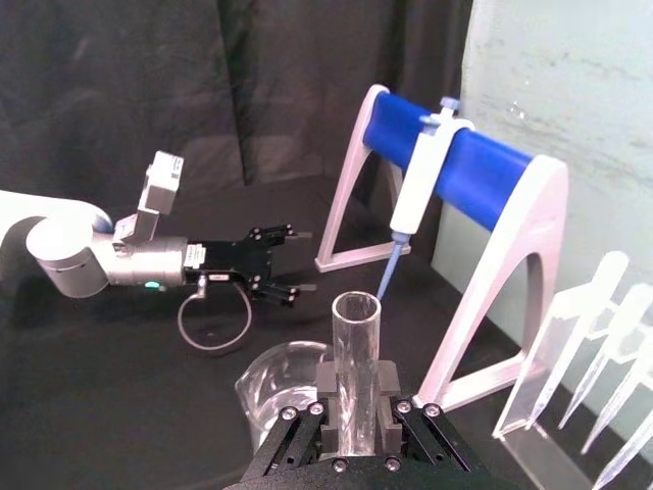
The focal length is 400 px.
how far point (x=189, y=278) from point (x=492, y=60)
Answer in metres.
Roughly 0.720 m
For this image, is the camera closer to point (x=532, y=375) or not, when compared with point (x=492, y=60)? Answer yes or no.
Yes
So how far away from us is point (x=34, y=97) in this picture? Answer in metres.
Roughly 0.662 m
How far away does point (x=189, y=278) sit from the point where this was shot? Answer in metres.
Roughly 0.459 m
